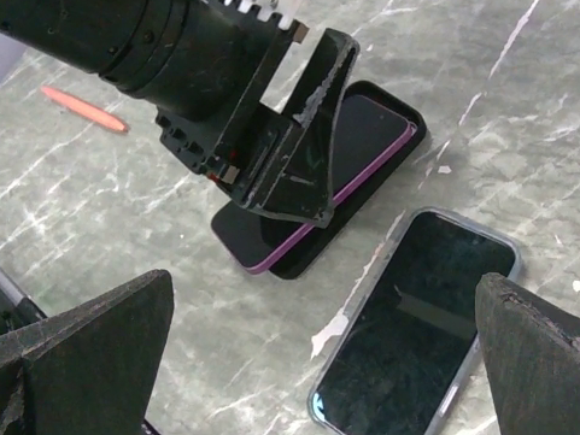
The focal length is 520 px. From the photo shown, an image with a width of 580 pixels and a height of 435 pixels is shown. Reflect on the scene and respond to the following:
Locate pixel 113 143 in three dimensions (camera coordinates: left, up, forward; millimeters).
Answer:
(160, 68, 500)

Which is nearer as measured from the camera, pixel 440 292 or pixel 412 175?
pixel 440 292

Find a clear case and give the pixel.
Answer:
[419,335]

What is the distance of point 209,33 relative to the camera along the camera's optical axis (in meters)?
0.249

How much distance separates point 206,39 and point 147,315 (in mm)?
155

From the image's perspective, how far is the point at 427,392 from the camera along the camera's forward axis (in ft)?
0.954

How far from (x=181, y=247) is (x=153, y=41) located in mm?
213

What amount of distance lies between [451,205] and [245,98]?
15.6 centimetres

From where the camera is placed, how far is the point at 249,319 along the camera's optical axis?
369mm

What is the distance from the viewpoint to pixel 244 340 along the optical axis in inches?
14.35

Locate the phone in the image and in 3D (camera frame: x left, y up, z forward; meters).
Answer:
(370, 142), at (-0.056, 0.051, 0.355)

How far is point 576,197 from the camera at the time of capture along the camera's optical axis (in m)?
0.301

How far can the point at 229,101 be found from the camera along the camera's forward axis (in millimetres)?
265

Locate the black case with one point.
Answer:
(305, 263)

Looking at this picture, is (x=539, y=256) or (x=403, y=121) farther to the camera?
(x=403, y=121)

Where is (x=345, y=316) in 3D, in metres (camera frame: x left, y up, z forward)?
(-0.037, -0.064, 0.339)

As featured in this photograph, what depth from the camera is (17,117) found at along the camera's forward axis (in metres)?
0.584

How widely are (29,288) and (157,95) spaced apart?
30.1 centimetres

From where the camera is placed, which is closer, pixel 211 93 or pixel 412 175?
pixel 211 93

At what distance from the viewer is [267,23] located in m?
0.260
